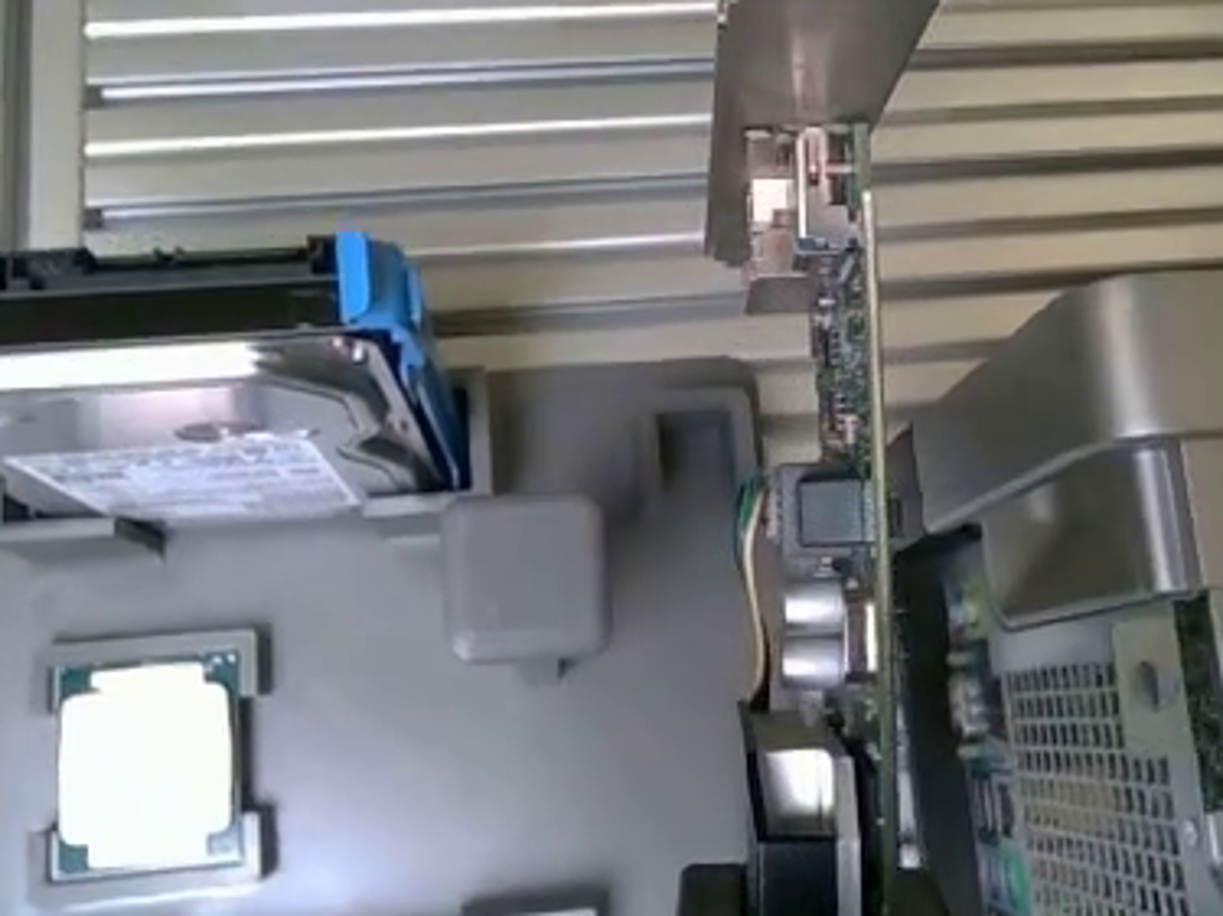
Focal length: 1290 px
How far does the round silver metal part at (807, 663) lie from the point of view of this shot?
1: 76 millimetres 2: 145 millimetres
2
